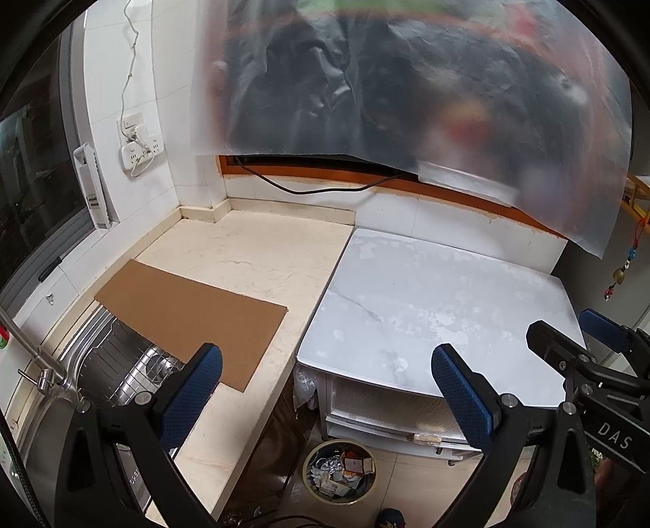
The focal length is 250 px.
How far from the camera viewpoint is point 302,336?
40.0 cm

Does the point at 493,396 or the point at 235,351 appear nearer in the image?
the point at 493,396

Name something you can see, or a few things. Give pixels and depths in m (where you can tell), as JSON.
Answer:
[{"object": "steel sink", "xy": [101, 365]}, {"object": "black cable", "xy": [308, 192]}, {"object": "white marble table", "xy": [442, 308], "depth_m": 0.432}, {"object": "round trash bin", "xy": [340, 473], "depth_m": 0.686}, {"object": "power strip", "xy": [137, 150], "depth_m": 0.459}, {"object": "flat brown cardboard sheet", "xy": [190, 320], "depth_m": 0.406}]

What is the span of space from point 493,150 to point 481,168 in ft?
0.161

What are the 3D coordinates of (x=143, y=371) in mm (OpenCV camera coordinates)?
(-367, 195, 386)

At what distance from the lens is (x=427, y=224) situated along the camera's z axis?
22.19 inches

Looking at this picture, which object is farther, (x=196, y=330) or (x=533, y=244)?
(x=533, y=244)

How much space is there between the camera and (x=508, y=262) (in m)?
0.527

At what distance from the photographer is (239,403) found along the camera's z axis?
1.002 ft

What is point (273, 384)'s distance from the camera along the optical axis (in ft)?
1.084

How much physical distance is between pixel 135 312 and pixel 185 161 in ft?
1.445

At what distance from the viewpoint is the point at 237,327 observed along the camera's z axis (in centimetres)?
39.6

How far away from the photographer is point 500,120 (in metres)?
0.311

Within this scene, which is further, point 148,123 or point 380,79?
point 148,123

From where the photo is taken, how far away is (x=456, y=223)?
530mm

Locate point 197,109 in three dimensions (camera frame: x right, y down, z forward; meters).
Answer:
(-0.309, -0.405, 0.458)

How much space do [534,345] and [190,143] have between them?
71.0cm

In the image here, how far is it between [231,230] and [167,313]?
0.306m
